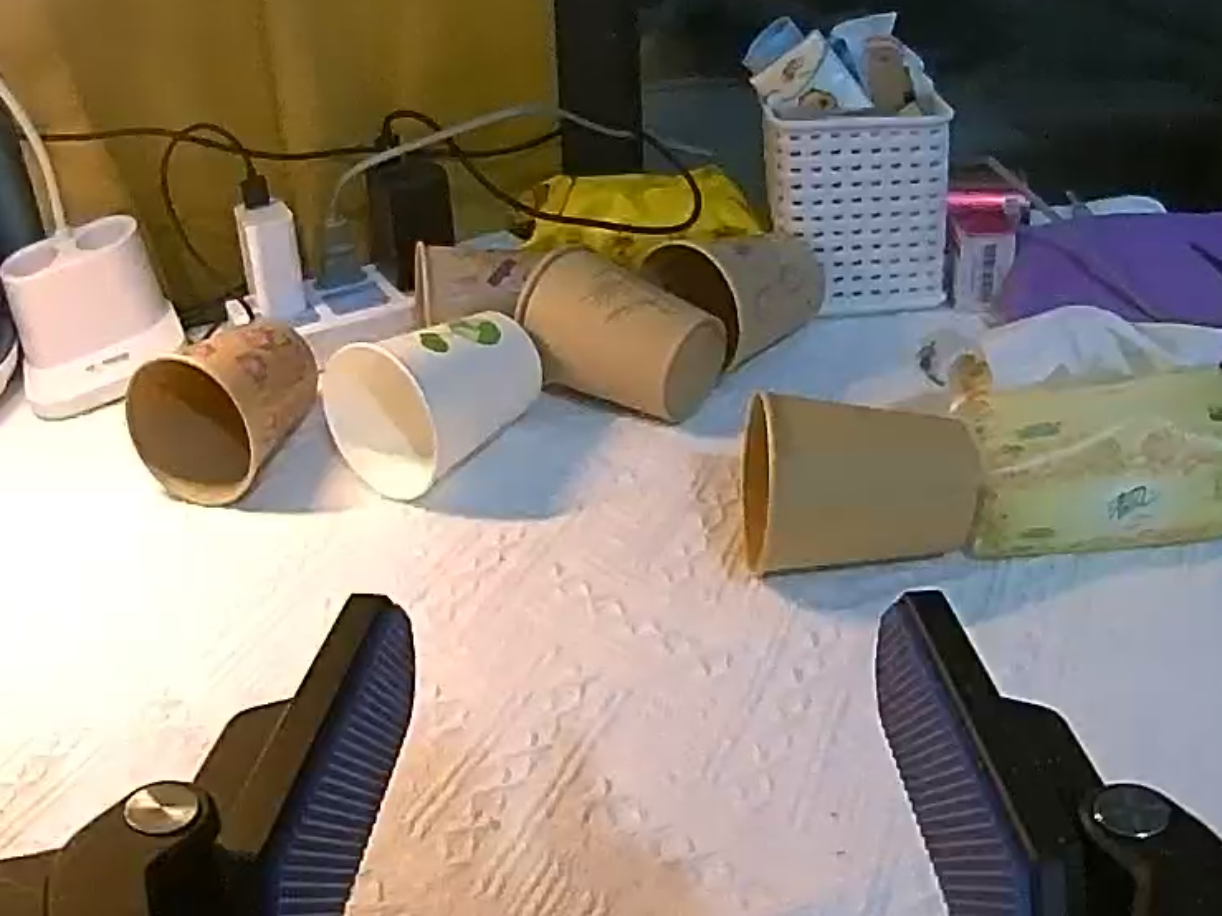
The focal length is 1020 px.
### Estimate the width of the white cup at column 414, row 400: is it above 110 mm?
Nope

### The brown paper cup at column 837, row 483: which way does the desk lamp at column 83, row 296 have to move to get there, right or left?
right

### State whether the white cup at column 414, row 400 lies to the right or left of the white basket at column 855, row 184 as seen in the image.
left

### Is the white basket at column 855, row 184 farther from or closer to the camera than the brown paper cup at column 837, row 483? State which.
farther

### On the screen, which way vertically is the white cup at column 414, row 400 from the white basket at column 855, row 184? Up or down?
down

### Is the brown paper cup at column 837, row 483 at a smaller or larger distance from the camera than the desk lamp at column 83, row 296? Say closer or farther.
closer

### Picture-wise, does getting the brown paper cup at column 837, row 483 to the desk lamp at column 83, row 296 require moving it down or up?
up

